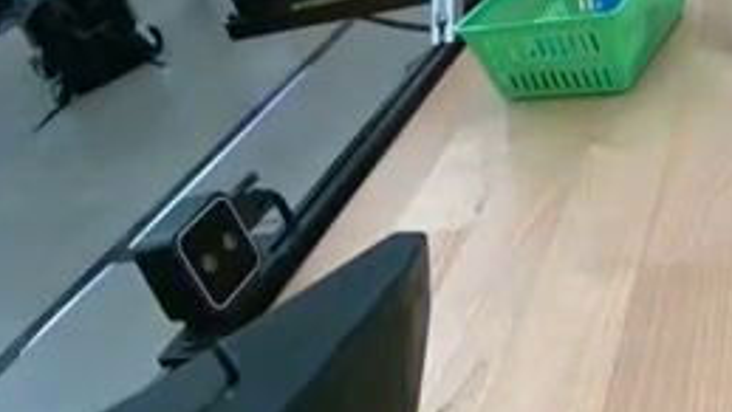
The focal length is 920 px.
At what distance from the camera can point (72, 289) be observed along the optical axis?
2606 mm

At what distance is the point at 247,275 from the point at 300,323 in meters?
0.40

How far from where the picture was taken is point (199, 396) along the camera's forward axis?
71 mm

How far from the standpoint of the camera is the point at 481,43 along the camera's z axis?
57.1 centimetres

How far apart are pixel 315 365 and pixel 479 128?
0.50 m

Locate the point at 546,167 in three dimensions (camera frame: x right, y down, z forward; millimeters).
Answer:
(98, -20, 486)

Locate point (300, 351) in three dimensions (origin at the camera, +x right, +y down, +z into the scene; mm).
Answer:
(-5, 11, 77)

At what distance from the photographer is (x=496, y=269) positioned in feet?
1.39

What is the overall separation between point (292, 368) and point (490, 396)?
28.9cm

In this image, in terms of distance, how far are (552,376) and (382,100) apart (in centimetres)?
35.3

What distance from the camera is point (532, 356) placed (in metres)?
0.36

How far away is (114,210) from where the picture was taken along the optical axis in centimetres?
297.7

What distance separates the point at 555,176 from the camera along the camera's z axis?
0.48 m

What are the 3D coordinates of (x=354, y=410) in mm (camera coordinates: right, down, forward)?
(0, 17, 81)

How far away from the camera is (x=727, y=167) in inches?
16.46

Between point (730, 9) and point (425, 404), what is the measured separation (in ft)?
1.22

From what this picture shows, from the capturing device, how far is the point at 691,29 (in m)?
0.57
